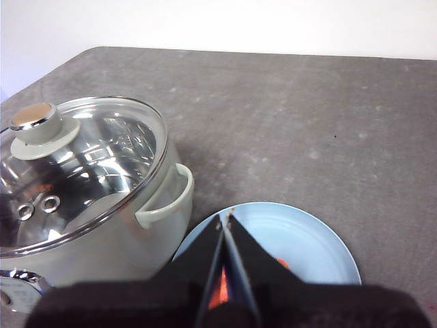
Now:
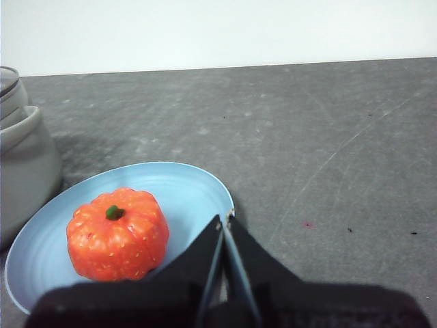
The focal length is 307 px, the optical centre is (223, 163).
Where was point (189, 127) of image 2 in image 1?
[298, 146]
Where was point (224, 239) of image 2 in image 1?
on the gripper
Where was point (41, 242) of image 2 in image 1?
hidden
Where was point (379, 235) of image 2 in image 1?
out of view
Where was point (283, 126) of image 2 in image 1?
[404, 162]
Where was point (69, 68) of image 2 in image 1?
[169, 43]
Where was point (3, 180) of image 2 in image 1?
[162, 232]
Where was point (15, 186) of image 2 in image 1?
[168, 233]
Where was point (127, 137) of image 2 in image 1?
[237, 151]
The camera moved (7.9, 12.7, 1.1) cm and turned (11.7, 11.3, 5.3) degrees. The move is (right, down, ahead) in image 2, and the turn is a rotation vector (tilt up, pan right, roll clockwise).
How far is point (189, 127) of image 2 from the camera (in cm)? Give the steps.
Match in image 1: (298, 146)
Lens distortion: small
With the camera's turn undone = (298, 146) rotated by (-11.7, -11.3, -5.3) degrees = (237, 205)
Shift in y = 205 - 127 = 78 px
Pixels from centre = 205 - 163 = 42 px
Depth = (focal length * move down - pixels from centre * move ahead) / shift = (307 * 12.7 - 42 * 1.1) / 78 = (3898.9 - 46.2) / 78 = 3852.7 / 78 = 49.4 cm
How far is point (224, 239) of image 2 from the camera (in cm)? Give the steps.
Match in image 1: it moves with the camera, so can't triangulate
Depth by eye ~ 10.7 cm
